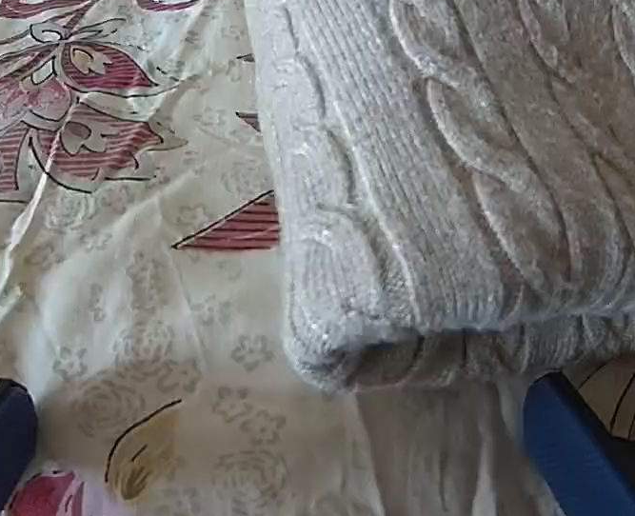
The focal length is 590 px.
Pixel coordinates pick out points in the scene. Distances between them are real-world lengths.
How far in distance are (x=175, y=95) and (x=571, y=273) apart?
172 mm

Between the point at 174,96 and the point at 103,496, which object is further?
the point at 174,96

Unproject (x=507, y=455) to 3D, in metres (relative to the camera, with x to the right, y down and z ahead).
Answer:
(0.052, 0.054, 0.148)

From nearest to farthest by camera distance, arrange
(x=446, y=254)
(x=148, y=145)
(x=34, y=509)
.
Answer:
(x=446, y=254)
(x=34, y=509)
(x=148, y=145)

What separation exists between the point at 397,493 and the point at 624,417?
6.0cm

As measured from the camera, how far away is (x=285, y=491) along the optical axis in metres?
0.142

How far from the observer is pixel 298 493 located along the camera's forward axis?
0.142 meters

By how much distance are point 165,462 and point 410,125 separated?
104 millimetres

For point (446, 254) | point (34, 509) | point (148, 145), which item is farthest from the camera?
point (148, 145)

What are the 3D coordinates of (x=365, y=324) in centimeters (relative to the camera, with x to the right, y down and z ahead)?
(0.8, 1.2, 10.4)

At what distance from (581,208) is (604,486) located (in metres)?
0.052

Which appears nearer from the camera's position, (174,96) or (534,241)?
(534,241)

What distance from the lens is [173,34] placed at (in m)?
0.246

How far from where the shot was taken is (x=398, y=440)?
0.150m

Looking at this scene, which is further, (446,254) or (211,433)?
(211,433)

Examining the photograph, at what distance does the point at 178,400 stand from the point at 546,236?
0.343ft

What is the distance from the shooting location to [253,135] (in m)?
0.210

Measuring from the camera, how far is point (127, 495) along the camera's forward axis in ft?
0.455

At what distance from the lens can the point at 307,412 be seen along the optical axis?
154 millimetres

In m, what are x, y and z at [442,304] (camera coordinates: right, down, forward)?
(0.022, 0.008, 0.101)

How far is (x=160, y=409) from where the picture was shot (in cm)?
15.2

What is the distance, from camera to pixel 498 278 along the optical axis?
100 millimetres

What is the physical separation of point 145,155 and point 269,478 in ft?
0.400
